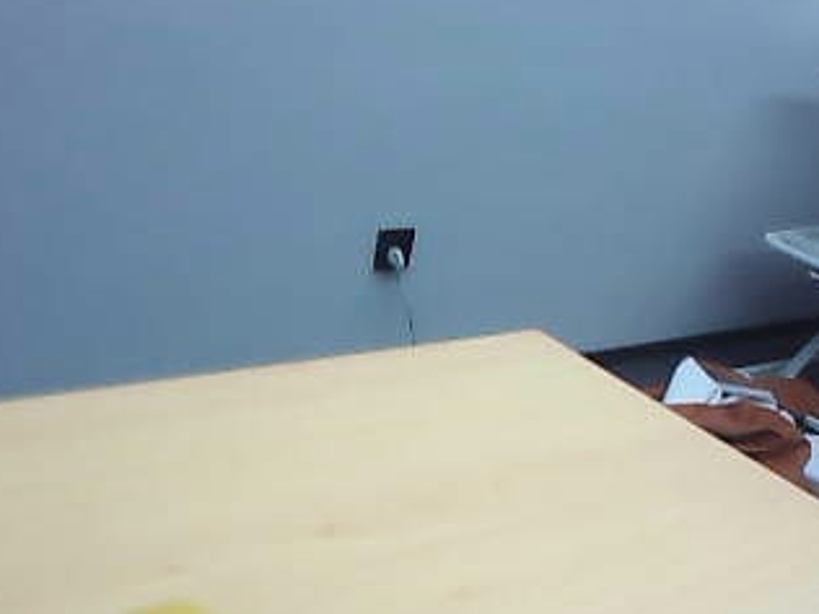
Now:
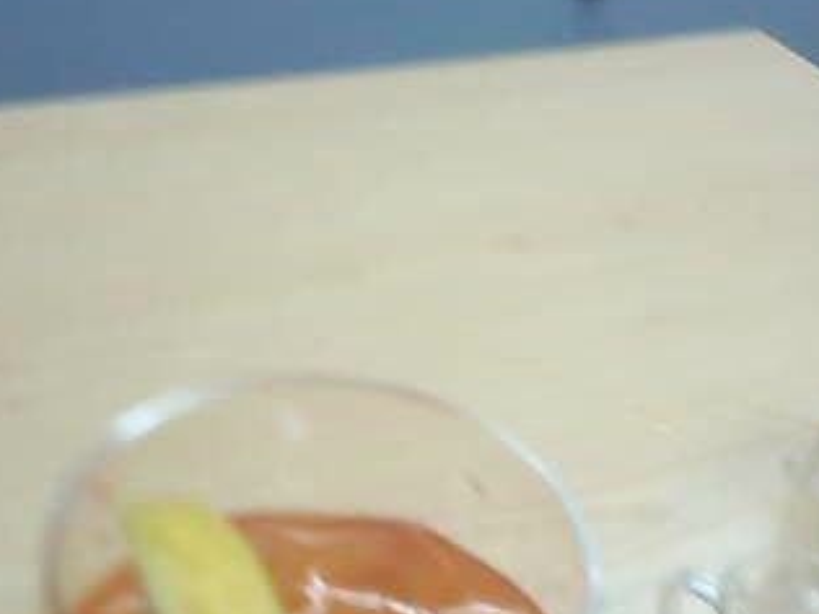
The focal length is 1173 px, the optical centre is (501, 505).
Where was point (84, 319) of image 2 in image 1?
out of view
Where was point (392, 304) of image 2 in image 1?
[213, 593]
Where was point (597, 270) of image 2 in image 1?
[402, 550]
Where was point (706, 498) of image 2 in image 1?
out of view
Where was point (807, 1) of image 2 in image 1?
[583, 277]
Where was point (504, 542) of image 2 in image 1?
out of view
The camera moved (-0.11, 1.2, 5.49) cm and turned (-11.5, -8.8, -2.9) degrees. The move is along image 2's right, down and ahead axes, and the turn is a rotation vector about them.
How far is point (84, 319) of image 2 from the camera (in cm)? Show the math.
Same point in image 1: out of view, so can't triangulate
Depth by eye ≈ 48.4 cm
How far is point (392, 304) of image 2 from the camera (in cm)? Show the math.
Same point in image 1: (213, 593)
Lens distortion: small
Corrected for the turn = (213, 593) rotated by (11.5, 8.8, 2.9) degrees = (400, 347)
Parallax in y = 347 - 304 = 43 px
Pixels from centre = 347 - 505 = -158 px
Depth = (focal length × move down - pixels from centre × move ahead) / parallax = (1173 × 1.2 - (-158) × 5.49) / 43 = (1407.6 - (-867.42)) / 43 = 2275.02 / 43 = 52.9 cm
